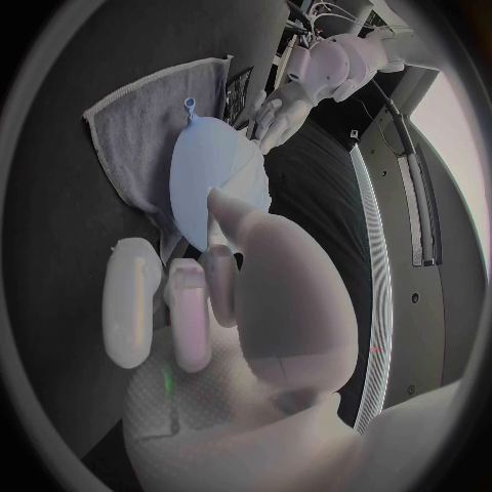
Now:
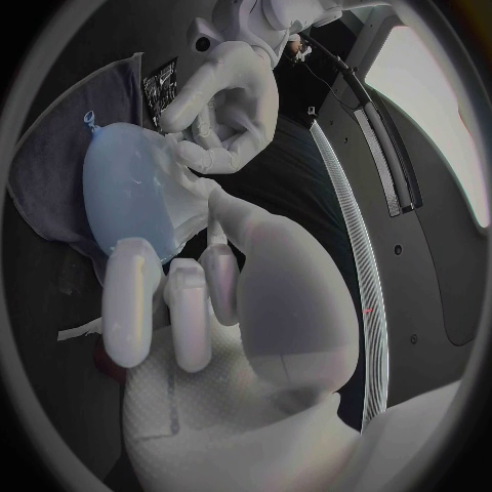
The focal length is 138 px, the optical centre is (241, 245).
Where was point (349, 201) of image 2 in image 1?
[377, 235]
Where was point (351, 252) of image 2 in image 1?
[370, 287]
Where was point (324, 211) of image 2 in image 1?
[352, 239]
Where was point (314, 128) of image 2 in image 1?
[354, 152]
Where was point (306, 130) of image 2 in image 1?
[347, 153]
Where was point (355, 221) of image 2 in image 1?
[379, 257]
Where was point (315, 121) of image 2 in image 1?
[356, 145]
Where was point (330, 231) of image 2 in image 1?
[354, 260]
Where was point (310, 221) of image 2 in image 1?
[337, 245]
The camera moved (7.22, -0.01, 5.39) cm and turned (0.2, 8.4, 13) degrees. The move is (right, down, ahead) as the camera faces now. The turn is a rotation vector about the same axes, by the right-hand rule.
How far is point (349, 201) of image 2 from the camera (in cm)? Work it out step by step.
Same point in image 1: (377, 235)
Lens distortion: too large to triangulate
Estimated depth ≈ 134.6 cm
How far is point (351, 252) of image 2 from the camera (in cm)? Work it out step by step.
Same point in image 1: (370, 287)
Lens distortion: too large to triangulate
Estimated depth ≈ 122.1 cm
